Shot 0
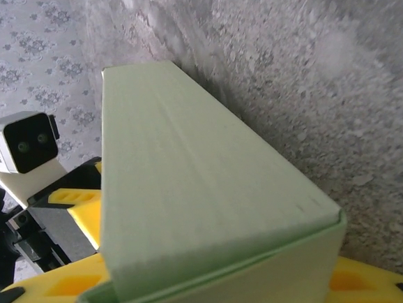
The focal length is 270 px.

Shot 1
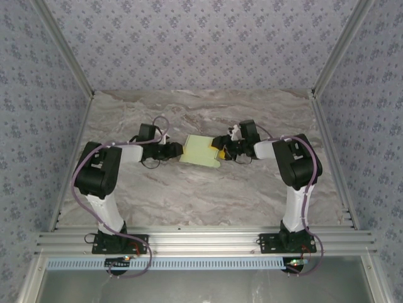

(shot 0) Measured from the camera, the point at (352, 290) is 6.1 centimetres away.
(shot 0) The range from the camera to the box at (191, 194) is 6.1 centimetres.
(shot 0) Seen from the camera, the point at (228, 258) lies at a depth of 4.9 centimetres.
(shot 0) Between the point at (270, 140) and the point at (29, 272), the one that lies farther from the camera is the point at (29, 272).
